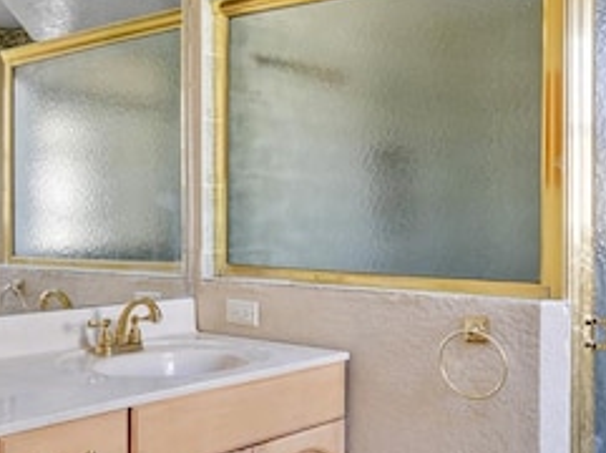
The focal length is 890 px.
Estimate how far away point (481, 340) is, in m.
2.119
